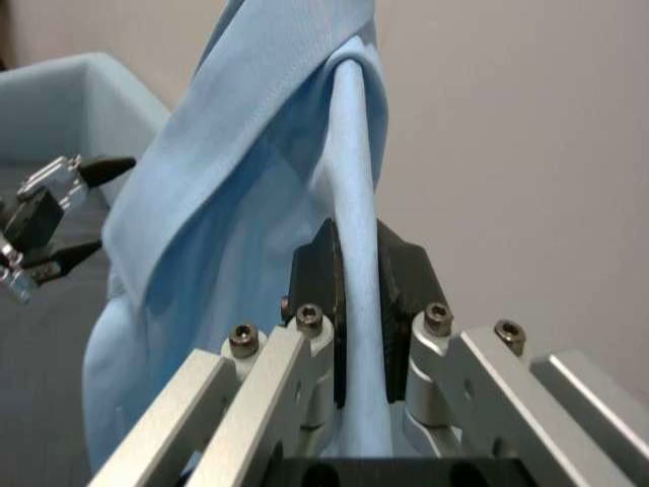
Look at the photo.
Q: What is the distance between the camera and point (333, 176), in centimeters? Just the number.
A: 13.2
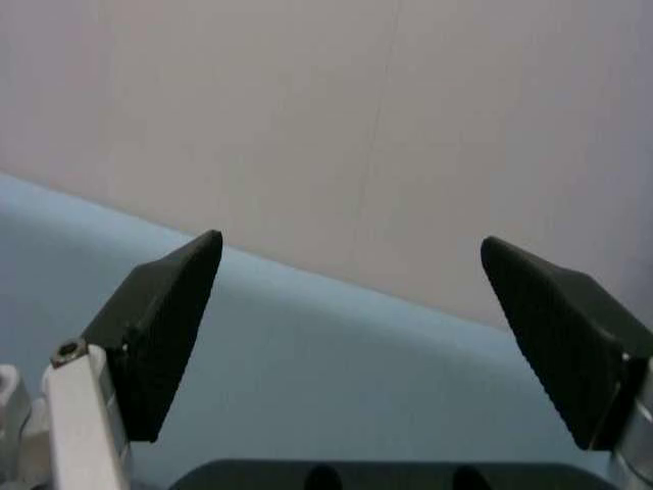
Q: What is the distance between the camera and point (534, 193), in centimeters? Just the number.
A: 70.2
